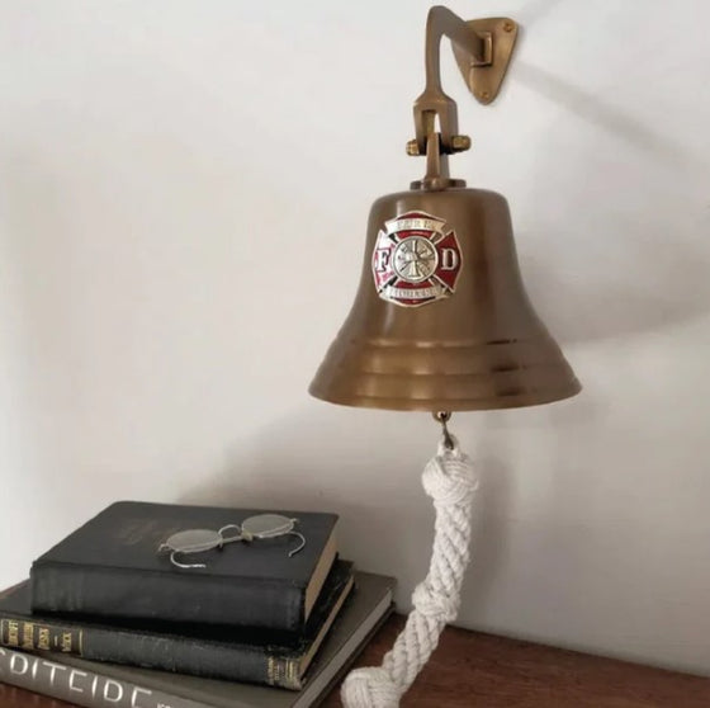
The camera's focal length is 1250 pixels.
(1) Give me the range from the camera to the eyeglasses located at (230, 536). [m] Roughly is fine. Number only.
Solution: 0.91
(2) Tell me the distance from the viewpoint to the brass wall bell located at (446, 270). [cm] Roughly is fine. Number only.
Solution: 75
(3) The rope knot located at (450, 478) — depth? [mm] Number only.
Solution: 809
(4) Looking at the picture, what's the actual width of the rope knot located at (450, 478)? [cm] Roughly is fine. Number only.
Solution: 4
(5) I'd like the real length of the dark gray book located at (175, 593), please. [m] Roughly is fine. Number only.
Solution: 0.20
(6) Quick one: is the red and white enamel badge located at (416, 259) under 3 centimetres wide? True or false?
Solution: False
